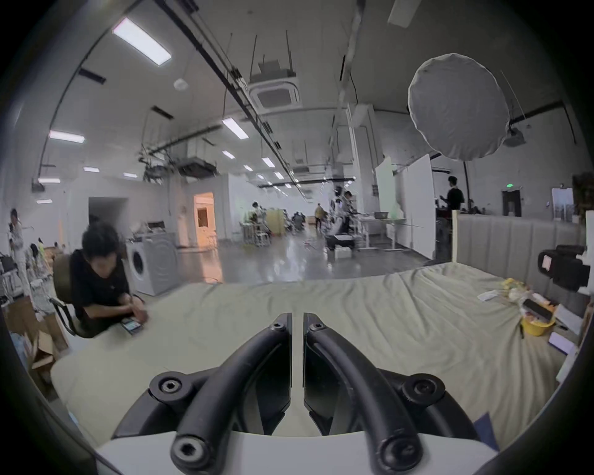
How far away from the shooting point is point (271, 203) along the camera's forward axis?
7.563 meters

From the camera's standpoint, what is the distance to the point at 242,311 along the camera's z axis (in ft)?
2.351

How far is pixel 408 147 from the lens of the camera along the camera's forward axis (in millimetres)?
5924

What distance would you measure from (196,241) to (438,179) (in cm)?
1197.0

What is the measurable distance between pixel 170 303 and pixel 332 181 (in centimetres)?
724.8

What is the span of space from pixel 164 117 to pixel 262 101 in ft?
13.385

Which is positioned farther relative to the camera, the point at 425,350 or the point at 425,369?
the point at 425,350

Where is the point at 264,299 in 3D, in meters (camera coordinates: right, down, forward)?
(-0.160, 0.305, 0.829)

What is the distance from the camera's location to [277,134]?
664.2 cm

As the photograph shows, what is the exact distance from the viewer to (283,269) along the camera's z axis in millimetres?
3171

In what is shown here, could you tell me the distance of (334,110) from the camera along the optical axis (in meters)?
5.348

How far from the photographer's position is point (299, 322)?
2.029 feet

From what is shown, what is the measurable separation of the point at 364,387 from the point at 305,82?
19.431 feet

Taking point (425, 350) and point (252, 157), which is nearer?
point (425, 350)

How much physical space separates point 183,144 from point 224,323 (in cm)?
801.0

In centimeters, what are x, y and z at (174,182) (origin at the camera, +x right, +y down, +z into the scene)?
(-517.8, -234.5, 600.6)

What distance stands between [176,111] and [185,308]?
6160 mm

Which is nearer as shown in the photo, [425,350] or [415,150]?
[425,350]

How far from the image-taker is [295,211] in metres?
7.499

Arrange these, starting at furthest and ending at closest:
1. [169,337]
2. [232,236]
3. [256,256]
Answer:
[232,236] → [256,256] → [169,337]

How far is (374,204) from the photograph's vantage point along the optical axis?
216.76 inches

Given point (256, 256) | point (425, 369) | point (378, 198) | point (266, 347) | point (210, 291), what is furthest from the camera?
point (378, 198)

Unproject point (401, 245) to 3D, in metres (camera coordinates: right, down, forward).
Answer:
(2.565, 0.174, 3.846)
